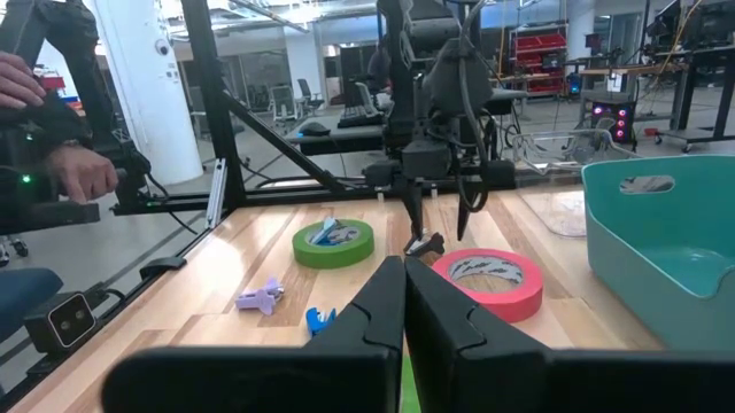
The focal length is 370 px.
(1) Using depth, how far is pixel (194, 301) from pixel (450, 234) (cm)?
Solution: approx. 36.5 cm
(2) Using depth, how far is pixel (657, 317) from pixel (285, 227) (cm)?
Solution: approx. 52.4 cm
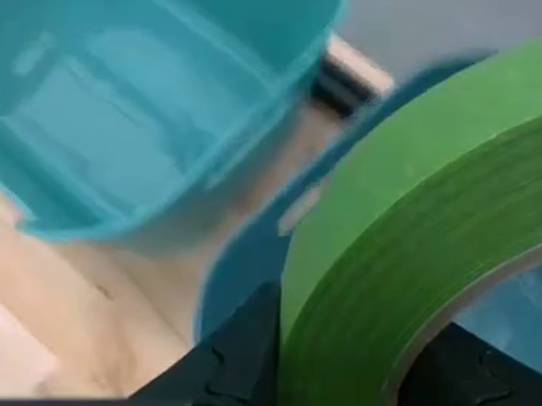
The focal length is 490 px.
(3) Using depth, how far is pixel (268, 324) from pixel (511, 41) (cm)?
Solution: approx. 146.8 cm
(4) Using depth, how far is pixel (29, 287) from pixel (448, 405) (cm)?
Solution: approx. 28.3 cm
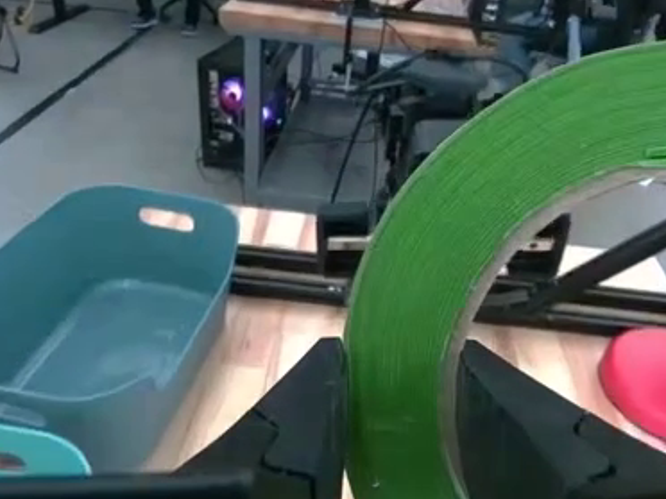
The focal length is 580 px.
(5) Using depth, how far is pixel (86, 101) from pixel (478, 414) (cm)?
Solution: approx. 329.7 cm
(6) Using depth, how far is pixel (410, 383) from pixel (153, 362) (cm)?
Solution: approx. 51.0 cm
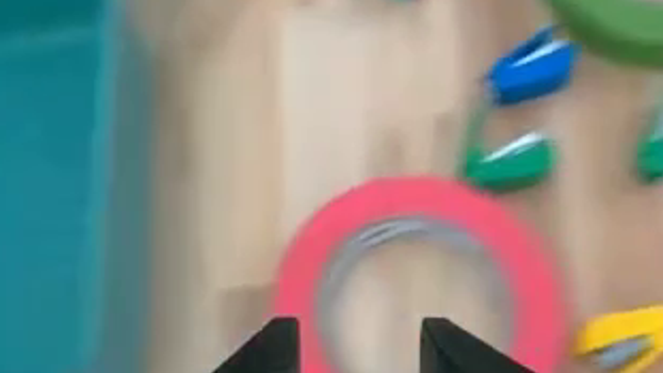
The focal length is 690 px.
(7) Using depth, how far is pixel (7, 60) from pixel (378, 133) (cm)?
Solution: approx. 22.1 cm
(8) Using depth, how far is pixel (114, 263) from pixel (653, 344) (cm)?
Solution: approx. 21.9 cm
